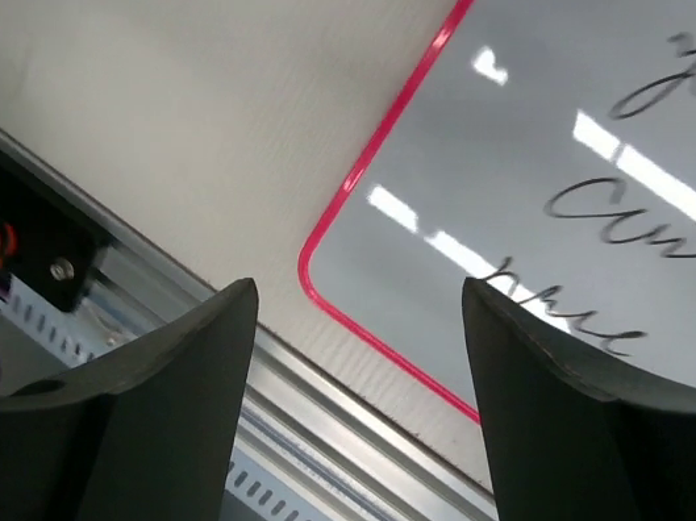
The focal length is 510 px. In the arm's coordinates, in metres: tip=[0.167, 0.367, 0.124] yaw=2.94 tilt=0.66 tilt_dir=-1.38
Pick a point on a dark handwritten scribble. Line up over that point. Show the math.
Dark handwritten scribble: pixel (671, 245)
Spot straight below the gripper: (425, 208)
Offset right in the picture: about 0.110 m
Offset up in the picture: about -0.010 m
Picture right, in the arm's axes = (cos(yaw), sin(yaw)) = (cos(2.94), sin(2.94)) = (-0.980, 0.200)
Picture up, in the arm's axes = (-sin(yaw), cos(yaw)) = (-0.200, -0.980)
Move = offset right * picture right + offset up * picture up = 0.110 * (-0.980, 0.200) + (-0.010) * (-0.200, -0.980) = (-0.106, 0.032) m
Goal = tip + move = (0.167, 0.367) + (-0.106, 0.032) = (0.061, 0.399) m
Length of the move = sqrt((-0.106)^2 + 0.032^2) = 0.111 m
Lined up to begin with (within 0.02 m)? 0.111 >= 0.02, so no
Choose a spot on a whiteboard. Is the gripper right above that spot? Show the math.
Whiteboard: pixel (575, 150)
Spot straight below the gripper: (425, 208)
Offset right in the picture: about 0.066 m
Offset up in the picture: about 0.031 m
Picture right, in the arm's axes = (cos(yaw), sin(yaw)) = (cos(2.94), sin(2.94)) = (-0.980, 0.200)
Picture up, in the arm's axes = (-sin(yaw), cos(yaw)) = (-0.200, -0.980)
Move = offset right * picture right + offset up * picture up = 0.066 * (-0.980, 0.200) + 0.031 * (-0.200, -0.980) = (-0.071, -0.017) m
Goal = tip + move = (0.167, 0.367) + (-0.071, -0.017) = (0.096, 0.350) m
Length of the move = sqrt((-0.071)^2 + (-0.017)^2) = 0.073 m
Lined up (within 0.02 m)? 0.073 >= 0.02, so no
